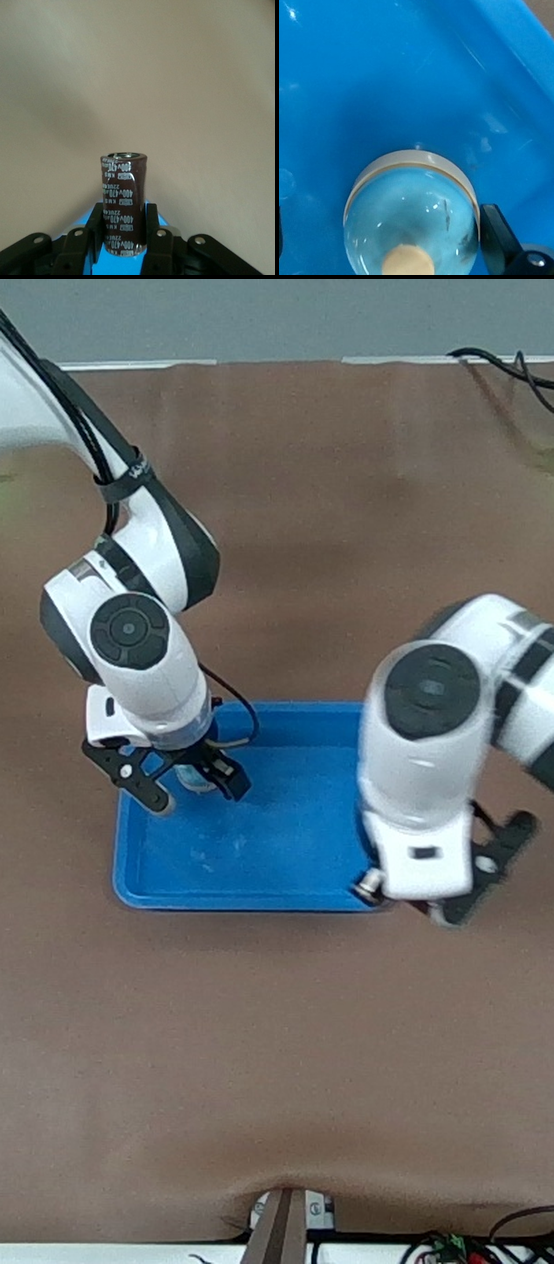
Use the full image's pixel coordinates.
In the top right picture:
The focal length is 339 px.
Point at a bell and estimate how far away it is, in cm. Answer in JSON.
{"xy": [413, 223], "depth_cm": 12.9}
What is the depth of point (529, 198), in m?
0.163
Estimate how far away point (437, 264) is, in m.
0.128
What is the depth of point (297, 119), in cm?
16.4
